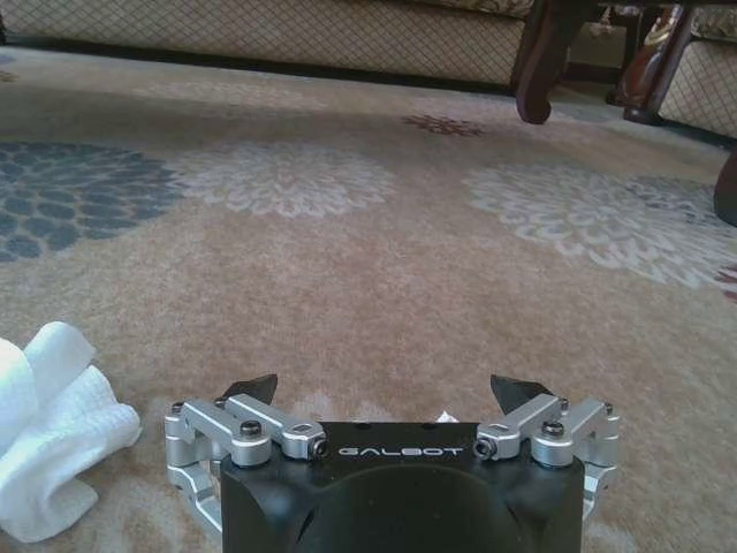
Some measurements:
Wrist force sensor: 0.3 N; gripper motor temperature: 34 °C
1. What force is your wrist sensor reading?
My wrist force sensor reads 0.3 N.
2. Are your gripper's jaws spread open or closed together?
Spread open
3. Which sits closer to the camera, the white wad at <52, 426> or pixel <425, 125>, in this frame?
the white wad at <52, 426>
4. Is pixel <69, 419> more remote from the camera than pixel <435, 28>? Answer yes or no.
no
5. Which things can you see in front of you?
I can see a crumpled white item, a floral carpet, dark wooden furniture legs, patterned upholstery and my own gripper.
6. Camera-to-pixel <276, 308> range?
about 38.3 cm
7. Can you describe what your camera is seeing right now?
My gripper is over a tan carpet with a flower pattern, with a crumpled white item to the left and dark wooden furniture legs and patterned upholstery in the background.
